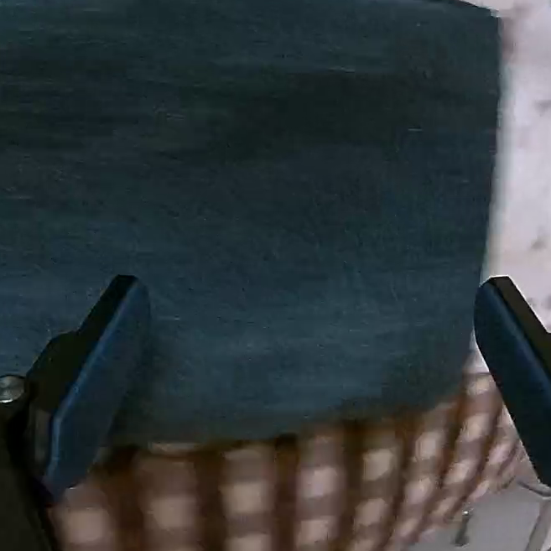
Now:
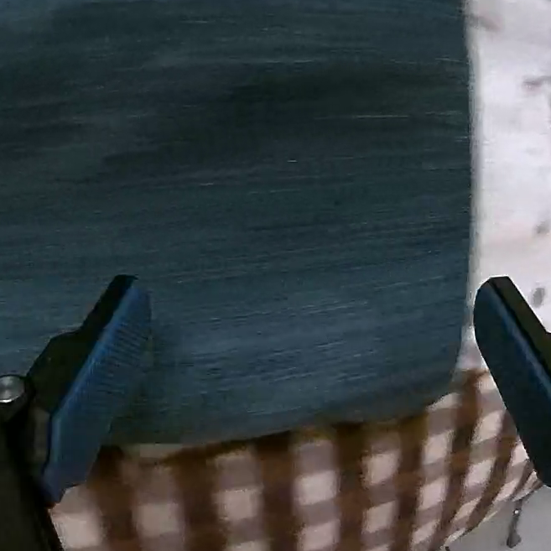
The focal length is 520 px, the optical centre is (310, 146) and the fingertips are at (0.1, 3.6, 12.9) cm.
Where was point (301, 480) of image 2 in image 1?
[305, 475]
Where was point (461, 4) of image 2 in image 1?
[497, 28]
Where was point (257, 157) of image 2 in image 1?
[288, 160]
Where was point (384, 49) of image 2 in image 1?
[434, 64]
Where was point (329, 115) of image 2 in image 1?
[365, 124]
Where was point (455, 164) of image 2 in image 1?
[476, 179]
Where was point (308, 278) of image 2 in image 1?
[324, 282]
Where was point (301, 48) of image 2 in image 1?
[353, 57]
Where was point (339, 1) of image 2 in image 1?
[392, 14]
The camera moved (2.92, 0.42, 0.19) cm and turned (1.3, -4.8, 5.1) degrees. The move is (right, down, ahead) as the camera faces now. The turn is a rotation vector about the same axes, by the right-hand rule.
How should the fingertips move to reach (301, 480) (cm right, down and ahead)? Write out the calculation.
Same point in image 1: (305, 475)
Lens distortion: too large to triangulate
Depth by eye ≈ 17.5 cm
Right of the camera ≈ -0.3 cm
Down from the camera ≈ 13.3 cm
From the fingertips = (right, down, depth) - fingertips = (-0.3, 13.3, 17.5) - (0.1, 3.6, 12.9) = (-0.4, 9.7, 4.6) cm
Between the fingers? no
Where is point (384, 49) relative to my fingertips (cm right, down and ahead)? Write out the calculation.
Same point in image 1: (434, 64)
Lens distortion: small
Corrected for the turn = (434, 64) rotated by (-1.3, 4.8, -5.1) degrees = (473, 61)
Disparity in x = 473 - 384 = 89 px
Pixels from centre = 473 - 310 = 163 px
Depth = (focal length × move right - pixels from centre × move ahead) / disparity = (520 × 2.92 - 163 × 0.19) / 89 = (1518.4 - 30.97) / 89 = 1487.43 / 89 = 16.7 cm
Right of the camera = (x - centre x) × depth / focal length = (384 - 310) × 16.7 / 520 = 2.4 cm
Down from the camera = (y - centre y) × depth / focal length = (49 - 146) × 16.7 / 520 = -3.1 cm
From the fingertips = (right, down, depth) - fingertips = (2.4, -3.1, 16.7) - (0.1, 3.6, 12.9) = (2.3, -6.7, 3.8) cm
Between the fingers? no
